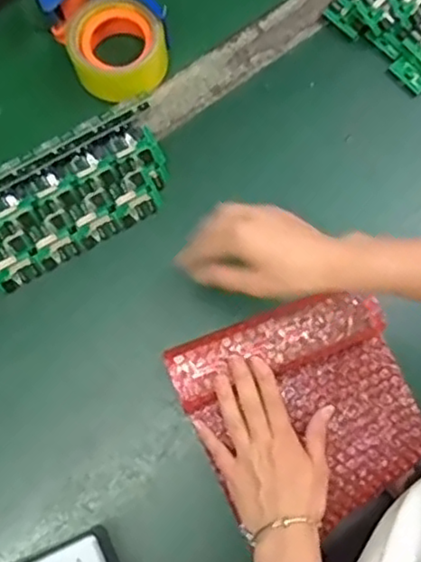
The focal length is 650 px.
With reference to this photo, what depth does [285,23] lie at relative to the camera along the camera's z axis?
710 millimetres

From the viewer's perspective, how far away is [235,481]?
1.876 ft

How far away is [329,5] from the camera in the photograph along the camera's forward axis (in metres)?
0.705

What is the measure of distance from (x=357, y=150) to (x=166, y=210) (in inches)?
8.32

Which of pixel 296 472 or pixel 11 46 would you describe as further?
pixel 11 46

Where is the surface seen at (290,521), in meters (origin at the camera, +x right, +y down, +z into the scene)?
(0.064, 0.193, 0.515)

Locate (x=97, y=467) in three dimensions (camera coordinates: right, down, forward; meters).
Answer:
(-0.104, 0.172, 0.598)

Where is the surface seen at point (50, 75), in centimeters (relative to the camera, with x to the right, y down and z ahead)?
(-16.9, -21.6, 70.3)

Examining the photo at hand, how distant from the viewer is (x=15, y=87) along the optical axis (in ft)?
2.313

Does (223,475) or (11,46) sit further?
(11,46)

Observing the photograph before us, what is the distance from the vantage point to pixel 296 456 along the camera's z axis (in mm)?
560

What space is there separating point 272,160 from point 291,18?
153 millimetres

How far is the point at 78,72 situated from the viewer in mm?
681

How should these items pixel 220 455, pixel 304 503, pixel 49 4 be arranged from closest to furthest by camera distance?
pixel 304 503 < pixel 220 455 < pixel 49 4

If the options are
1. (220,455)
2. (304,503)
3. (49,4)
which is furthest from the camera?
(49,4)

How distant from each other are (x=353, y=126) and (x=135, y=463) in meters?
0.408

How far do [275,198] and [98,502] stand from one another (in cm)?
35.8

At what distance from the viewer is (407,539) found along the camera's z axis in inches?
17.12

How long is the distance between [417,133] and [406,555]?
43.9 centimetres

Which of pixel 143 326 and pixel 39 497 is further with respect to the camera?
pixel 143 326

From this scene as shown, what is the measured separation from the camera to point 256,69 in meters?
0.697

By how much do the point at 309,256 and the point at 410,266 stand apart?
0.076 metres

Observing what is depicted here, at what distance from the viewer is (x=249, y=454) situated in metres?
0.569
